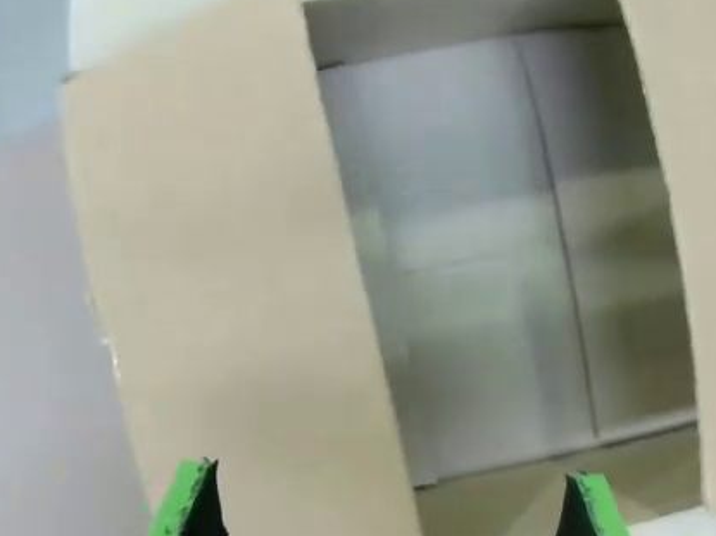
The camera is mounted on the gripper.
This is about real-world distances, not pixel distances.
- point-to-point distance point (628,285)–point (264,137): 232 millimeters
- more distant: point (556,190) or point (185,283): Point (556,190)
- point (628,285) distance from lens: 351 millimeters
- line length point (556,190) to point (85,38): 273 millimeters
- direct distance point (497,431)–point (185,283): 202 millimeters
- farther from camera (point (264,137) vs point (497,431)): Point (497,431)
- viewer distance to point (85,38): 284 millimeters
